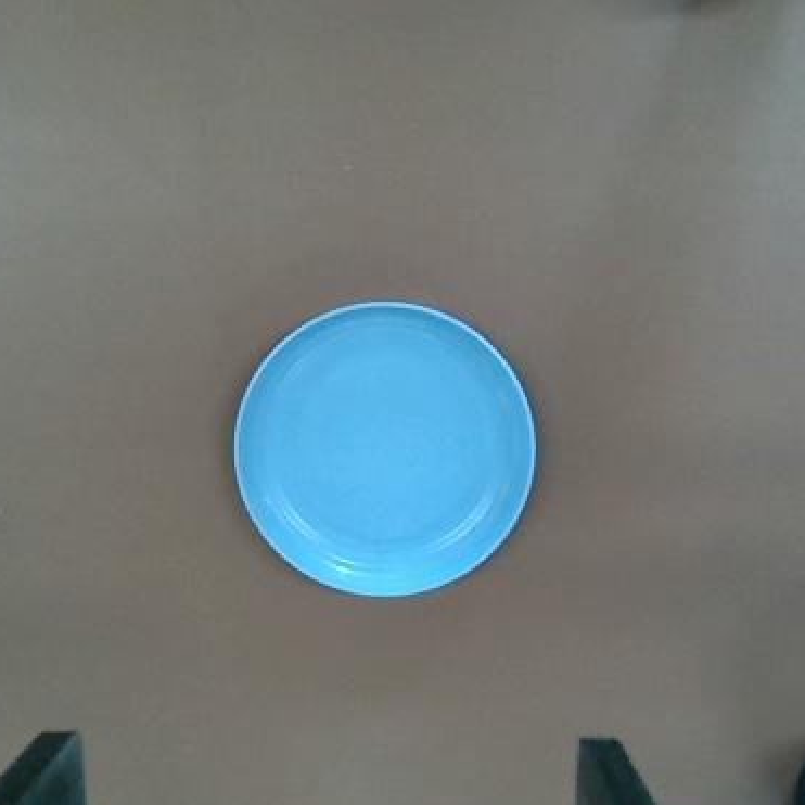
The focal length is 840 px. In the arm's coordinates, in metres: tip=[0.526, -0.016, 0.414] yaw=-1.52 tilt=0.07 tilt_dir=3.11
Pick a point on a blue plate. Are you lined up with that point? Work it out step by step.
Blue plate: pixel (385, 450)
Where the gripper would land: (375, 426)
Offset right in the picture ≈ 0.006 m
Offset up in the picture ≈ -0.016 m
Picture right, in the arm's axes = (cos(yaw), sin(yaw)) = (cos(-1.52), sin(-1.52)) = (0.051, -0.999)
Picture up, in the arm's axes = (-sin(yaw), cos(yaw)) = (0.999, 0.051)
Move = offset right × picture right + offset up × picture up = 0.006 × (0.051, -0.999) + (-0.016) × (0.999, 0.051) = (-0.016, -0.007) m
Goal = tip + move = (0.526, -0.016) + (-0.016, -0.007) = (0.510, -0.023) m
Distance to move = √((-0.016)² + (-0.007)²) = 0.017 m
Lined up (within 0.02 m)? 0.017 < 0.02, so yes
